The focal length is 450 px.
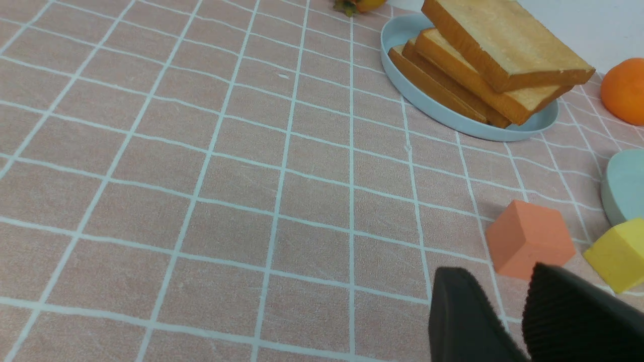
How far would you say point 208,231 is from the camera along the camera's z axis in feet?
0.88

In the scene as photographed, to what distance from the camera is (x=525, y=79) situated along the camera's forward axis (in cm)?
36.2

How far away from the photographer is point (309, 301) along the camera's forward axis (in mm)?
262

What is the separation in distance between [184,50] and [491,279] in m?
0.30

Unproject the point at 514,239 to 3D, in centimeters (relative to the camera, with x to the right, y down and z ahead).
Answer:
(12.1, 3.3, 29.1)

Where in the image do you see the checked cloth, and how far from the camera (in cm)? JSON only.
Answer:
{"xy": [227, 201], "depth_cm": 29.1}

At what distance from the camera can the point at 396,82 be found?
0.43 m

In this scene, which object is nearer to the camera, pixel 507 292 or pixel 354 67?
pixel 507 292

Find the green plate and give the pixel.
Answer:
(626, 185)

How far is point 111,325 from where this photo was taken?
21.1 cm

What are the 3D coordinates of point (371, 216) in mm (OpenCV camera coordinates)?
(33, 22, 327)

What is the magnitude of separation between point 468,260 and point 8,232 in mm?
273

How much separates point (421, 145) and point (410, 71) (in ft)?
0.26

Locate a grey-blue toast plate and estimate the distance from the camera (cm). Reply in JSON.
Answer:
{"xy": [427, 103], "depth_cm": 40.8}

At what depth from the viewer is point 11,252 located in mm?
217

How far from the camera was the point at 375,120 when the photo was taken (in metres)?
0.40

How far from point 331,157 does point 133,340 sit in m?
0.20

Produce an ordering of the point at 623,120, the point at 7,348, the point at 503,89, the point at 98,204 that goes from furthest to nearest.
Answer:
the point at 623,120
the point at 503,89
the point at 98,204
the point at 7,348

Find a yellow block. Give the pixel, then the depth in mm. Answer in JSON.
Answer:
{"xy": [616, 253], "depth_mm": 317}

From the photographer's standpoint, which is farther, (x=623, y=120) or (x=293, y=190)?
(x=623, y=120)

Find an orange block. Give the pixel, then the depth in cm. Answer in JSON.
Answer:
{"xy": [529, 241], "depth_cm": 27.8}

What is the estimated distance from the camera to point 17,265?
214 mm
